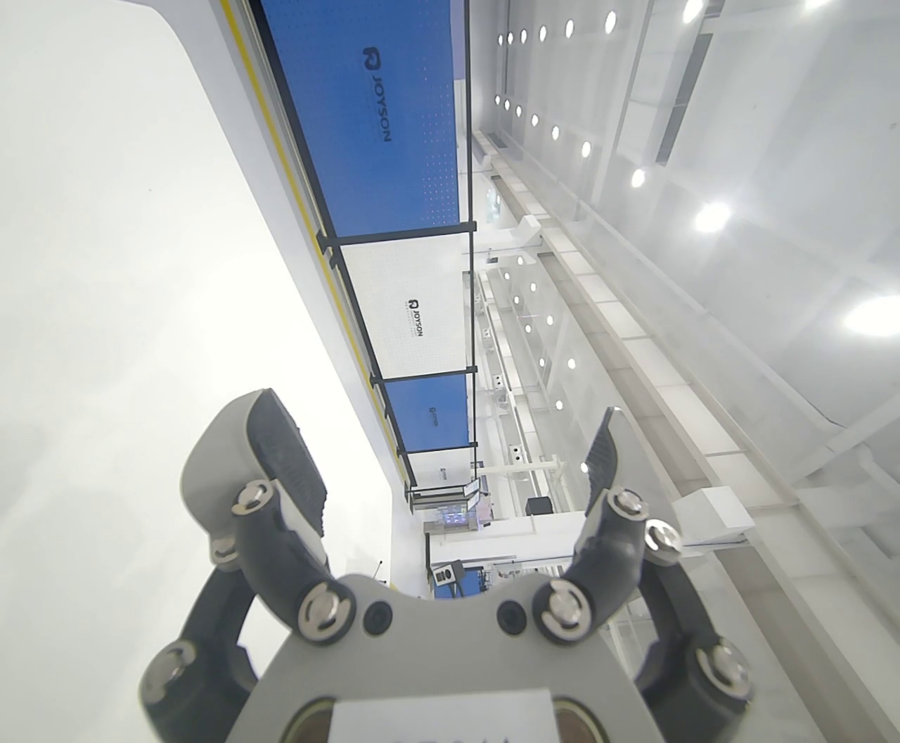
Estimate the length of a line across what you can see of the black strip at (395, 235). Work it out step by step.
True size ≈ 106.6 cm
Edges: (326, 243), (476, 226)
Apparent size = √((476 − 326)² + (243 − 226)²) = 151 px
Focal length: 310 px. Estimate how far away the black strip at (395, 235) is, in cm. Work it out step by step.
Distance = focal length × true size ÷ apparent size = 310 × 106.6 ÷ 151 = 218.8 cm
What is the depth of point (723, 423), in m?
3.60
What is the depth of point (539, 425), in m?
5.97
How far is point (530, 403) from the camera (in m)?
6.13
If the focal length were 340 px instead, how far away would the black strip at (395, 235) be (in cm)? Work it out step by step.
Distance = focal length × true size ÷ apparent size = 340 × 106.6 ÷ 151 = 240.0 cm
